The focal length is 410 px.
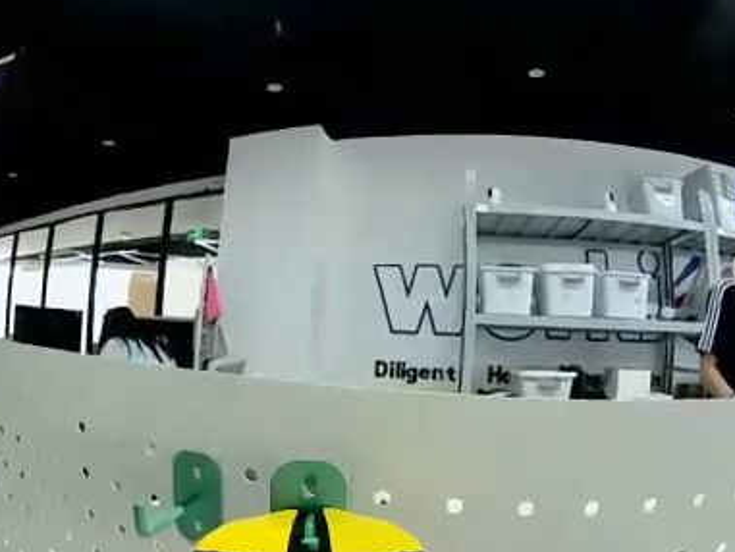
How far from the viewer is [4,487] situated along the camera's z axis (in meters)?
0.173

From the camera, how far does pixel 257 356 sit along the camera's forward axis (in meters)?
2.578

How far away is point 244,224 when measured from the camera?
9.014 feet

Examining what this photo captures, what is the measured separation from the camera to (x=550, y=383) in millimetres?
1756

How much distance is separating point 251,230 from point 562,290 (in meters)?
1.995

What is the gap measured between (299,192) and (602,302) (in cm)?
200.5

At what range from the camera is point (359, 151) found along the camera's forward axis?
283.6cm

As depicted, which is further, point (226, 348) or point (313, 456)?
point (226, 348)

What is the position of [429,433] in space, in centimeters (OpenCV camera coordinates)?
(2.2, 5.2, 12.9)

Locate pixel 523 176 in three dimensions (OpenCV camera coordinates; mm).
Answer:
(1070, -683, 2584)

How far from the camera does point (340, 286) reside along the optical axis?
8.834 ft

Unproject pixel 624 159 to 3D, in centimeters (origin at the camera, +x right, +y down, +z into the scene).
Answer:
(188.6, -88.2, 246.5)

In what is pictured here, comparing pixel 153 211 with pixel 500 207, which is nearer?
pixel 500 207

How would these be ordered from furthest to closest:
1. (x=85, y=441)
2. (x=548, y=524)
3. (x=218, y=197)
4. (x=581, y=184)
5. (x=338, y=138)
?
1. (x=218, y=197)
2. (x=338, y=138)
3. (x=581, y=184)
4. (x=85, y=441)
5. (x=548, y=524)

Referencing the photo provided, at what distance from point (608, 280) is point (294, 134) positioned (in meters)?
2.261

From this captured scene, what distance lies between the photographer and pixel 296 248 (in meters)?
2.665

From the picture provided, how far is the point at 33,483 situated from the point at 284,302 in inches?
97.49

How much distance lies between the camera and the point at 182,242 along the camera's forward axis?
353.3 centimetres

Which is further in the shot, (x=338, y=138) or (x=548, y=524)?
(x=338, y=138)

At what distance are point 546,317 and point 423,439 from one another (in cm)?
197.6

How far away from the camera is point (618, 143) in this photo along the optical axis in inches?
102.42

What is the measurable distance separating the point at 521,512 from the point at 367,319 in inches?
99.62

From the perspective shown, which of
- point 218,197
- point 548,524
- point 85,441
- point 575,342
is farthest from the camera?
point 218,197
